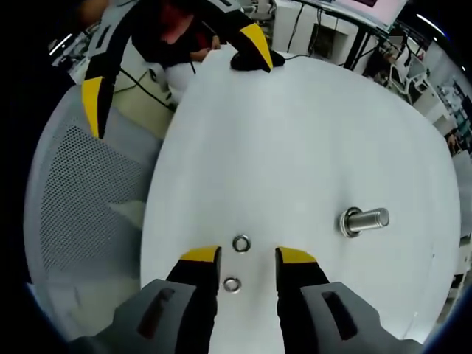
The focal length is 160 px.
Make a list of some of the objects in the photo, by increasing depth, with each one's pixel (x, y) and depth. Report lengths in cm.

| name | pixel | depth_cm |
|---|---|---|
| silver metal bolt | [353, 220] | 12.8 |
| small metal nut | [232, 285] | 13.7 |
| small metal nut | [343, 220] | 14.0 |
| small metal nut | [241, 243] | 15.2 |
| black computer mouse | [240, 61] | 22.5 |
| white office chair | [175, 79] | 61.5 |

